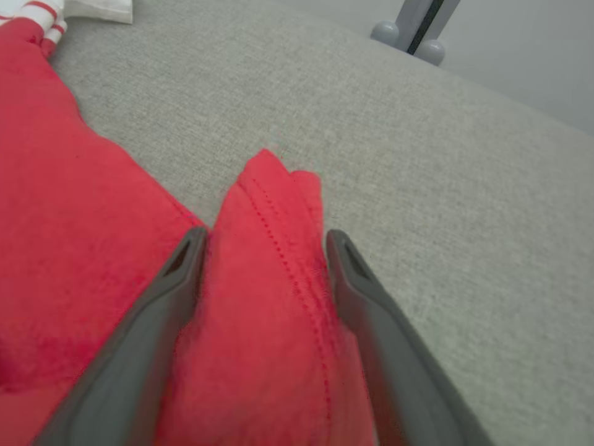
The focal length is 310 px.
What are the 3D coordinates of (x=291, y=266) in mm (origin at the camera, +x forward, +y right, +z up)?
(97, -2, -14)

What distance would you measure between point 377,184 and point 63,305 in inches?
4.80

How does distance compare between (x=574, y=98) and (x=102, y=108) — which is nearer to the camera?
(x=102, y=108)

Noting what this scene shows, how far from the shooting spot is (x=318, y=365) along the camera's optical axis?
8.7 centimetres

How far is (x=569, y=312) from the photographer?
0.12 metres

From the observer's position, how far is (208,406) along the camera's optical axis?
0.08m

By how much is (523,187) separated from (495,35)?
357 millimetres

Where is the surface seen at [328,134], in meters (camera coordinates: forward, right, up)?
(0.143, 0.015, 0.042)

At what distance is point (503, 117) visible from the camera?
0.19 meters

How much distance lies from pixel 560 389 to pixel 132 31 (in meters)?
0.25

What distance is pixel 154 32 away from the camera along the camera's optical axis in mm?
157

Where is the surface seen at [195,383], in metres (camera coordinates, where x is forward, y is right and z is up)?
(0.078, -0.027, -0.043)

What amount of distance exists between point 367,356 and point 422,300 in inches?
1.98

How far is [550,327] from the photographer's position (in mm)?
119

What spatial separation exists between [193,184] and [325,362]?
78 millimetres

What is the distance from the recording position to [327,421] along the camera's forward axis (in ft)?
0.27

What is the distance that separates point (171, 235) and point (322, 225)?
5.4 cm

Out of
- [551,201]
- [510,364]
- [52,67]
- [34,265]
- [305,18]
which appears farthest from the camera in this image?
[305,18]

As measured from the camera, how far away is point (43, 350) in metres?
0.07

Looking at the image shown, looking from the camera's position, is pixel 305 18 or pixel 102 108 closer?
pixel 102 108

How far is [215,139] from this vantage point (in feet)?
0.42

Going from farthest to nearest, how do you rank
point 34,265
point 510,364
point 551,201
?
point 551,201 → point 510,364 → point 34,265

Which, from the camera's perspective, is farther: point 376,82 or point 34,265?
point 376,82
